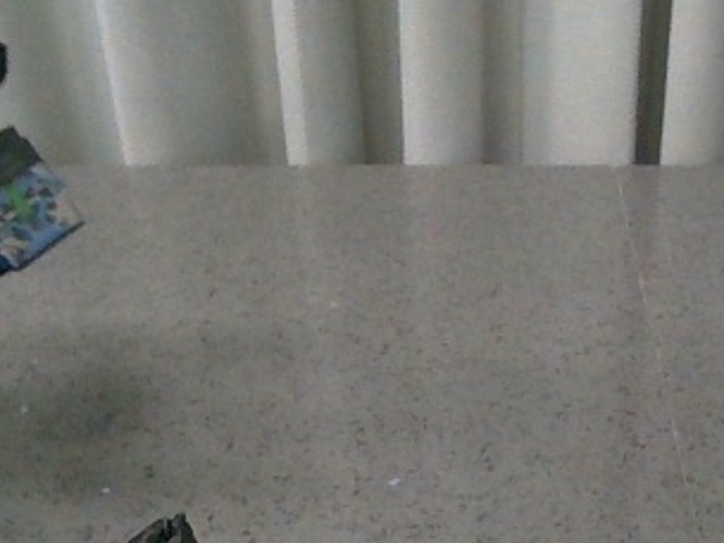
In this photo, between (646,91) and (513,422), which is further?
(646,91)

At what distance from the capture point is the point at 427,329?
0.461 meters

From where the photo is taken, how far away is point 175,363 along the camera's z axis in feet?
1.474

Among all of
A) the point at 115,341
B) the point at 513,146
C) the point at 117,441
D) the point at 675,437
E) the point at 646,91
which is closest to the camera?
the point at 675,437

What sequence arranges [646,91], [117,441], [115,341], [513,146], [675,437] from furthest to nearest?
[513,146] > [646,91] > [115,341] > [117,441] > [675,437]

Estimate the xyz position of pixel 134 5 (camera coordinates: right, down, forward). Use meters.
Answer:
(-0.148, -0.175, 0.660)

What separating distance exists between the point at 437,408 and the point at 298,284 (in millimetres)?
138

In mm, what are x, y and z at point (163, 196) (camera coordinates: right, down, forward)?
(-125, -47, 630)

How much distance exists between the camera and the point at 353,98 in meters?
0.687

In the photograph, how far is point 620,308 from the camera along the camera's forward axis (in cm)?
46.7

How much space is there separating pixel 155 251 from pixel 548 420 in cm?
26.9

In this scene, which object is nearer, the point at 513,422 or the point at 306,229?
the point at 513,422

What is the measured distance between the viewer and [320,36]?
0.653 metres

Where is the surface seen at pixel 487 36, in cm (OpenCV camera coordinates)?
(8.8, -16.2, 66.0)

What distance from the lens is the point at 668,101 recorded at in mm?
640

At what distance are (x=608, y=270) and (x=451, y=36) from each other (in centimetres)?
22.3

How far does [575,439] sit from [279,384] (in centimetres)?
13.4

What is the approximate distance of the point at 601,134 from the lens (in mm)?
661

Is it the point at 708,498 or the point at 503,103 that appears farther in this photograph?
the point at 503,103

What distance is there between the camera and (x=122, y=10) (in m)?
0.658

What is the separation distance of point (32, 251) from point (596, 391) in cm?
23.0

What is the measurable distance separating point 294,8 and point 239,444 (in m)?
0.348

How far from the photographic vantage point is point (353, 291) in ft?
1.645
